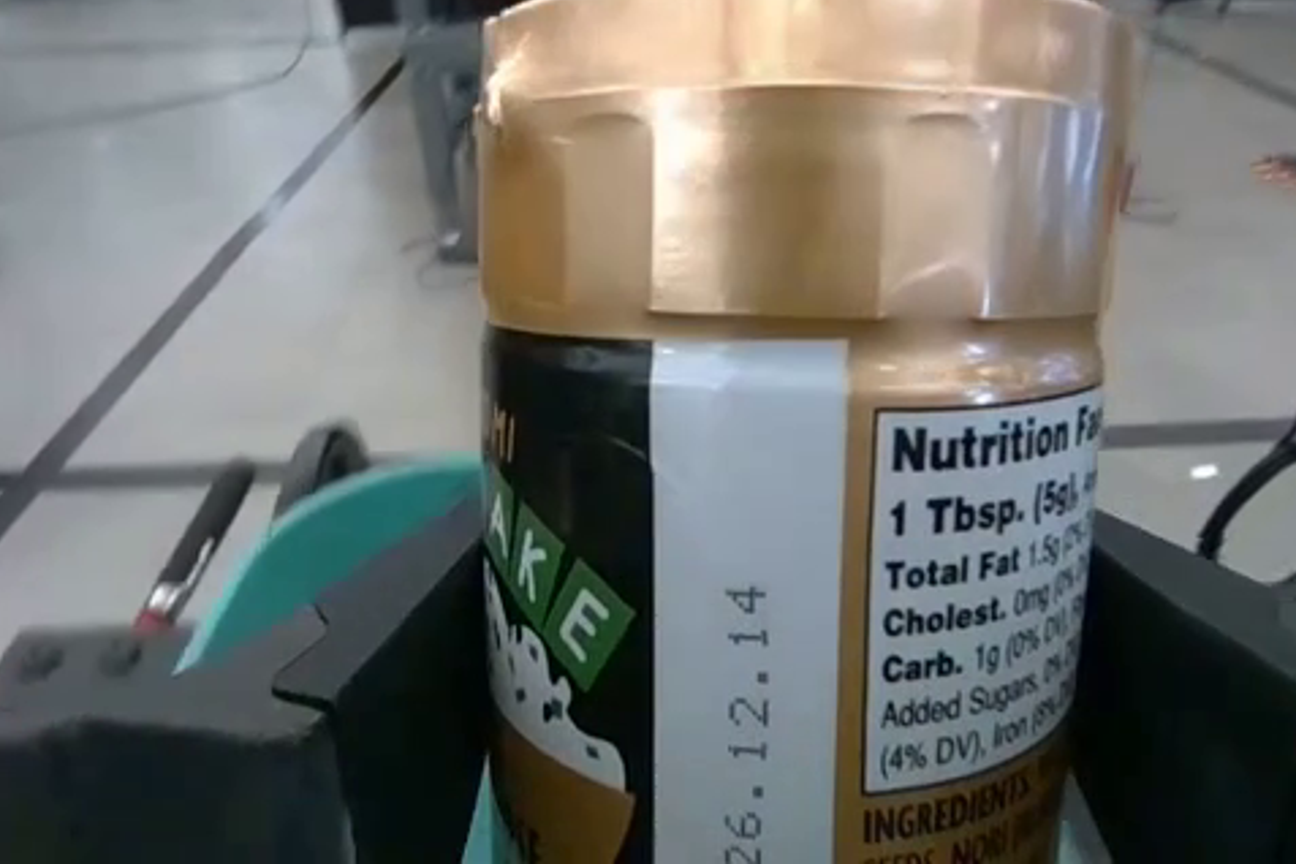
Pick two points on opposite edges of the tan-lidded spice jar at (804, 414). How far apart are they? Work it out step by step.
Actual size ≈ 5.3 cm
Opposite edges: (484, 414), (1101, 414)
Size in the image = 1101 − 484 = 617 px
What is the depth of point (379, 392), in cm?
188.9
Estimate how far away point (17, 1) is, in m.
4.875
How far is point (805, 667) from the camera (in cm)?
6.7
